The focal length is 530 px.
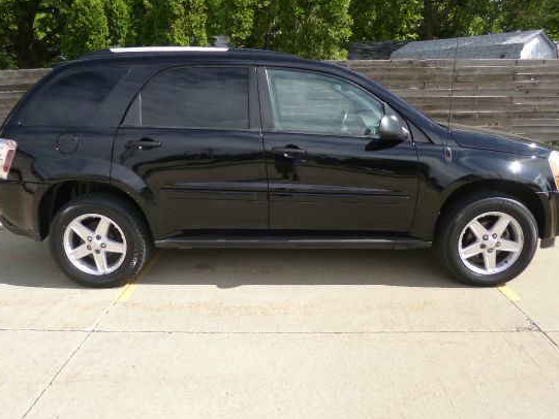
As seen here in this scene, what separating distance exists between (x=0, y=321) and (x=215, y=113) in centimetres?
213

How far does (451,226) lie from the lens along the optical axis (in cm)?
406

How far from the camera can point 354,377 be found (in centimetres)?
294

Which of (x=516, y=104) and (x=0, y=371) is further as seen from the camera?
(x=516, y=104)

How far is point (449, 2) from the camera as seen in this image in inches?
1114

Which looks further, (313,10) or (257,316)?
(313,10)

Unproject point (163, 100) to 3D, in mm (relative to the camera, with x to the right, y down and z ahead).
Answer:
(-891, -839, 4071)

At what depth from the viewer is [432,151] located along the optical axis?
4.01m

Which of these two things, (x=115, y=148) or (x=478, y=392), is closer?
(x=478, y=392)

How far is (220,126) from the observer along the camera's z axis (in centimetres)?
403

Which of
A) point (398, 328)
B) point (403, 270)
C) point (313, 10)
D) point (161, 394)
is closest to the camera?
point (161, 394)

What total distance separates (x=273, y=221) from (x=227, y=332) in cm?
102

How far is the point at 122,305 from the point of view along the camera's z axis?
3881 millimetres

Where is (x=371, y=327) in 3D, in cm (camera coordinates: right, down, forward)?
(61, 79, 352)

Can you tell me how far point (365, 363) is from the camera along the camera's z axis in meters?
3.08

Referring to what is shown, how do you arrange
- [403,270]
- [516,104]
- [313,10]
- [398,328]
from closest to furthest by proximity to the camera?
[398,328]
[403,270]
[516,104]
[313,10]

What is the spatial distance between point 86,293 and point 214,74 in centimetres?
198

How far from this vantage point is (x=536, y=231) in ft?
13.3

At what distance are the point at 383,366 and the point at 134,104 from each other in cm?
262

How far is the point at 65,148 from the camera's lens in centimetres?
401

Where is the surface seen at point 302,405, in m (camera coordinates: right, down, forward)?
(0.12, 1.00, 2.70)

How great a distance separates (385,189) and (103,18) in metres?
15.0

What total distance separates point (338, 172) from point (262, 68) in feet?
3.26
